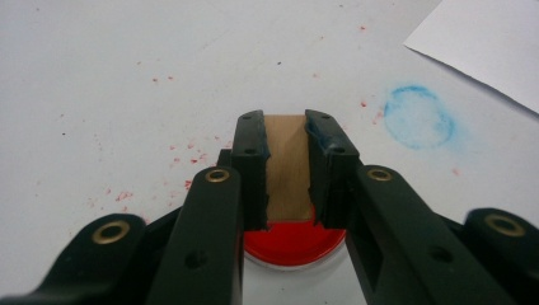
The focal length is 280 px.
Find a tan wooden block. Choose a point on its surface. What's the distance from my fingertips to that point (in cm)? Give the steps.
Where the fingertips would meet: pixel (281, 140), depth: about 10.8 cm
Tan wooden block: pixel (286, 169), depth: about 10.4 cm
Forward = object depth - fingertip depth = 10.4 - 10.8 = -0.4 cm
Right of the fingertips: about 0.2 cm
Down from the fingertips: about 1.1 cm
Straight-line distance = sqrt(forward^2 + right^2 + down^2) = sqrt((-0.4)^2 + 0.2^2 + 1.1^2) = 1.2 cm
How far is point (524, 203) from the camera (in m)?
0.161
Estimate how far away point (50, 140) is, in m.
0.193
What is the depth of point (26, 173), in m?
0.184
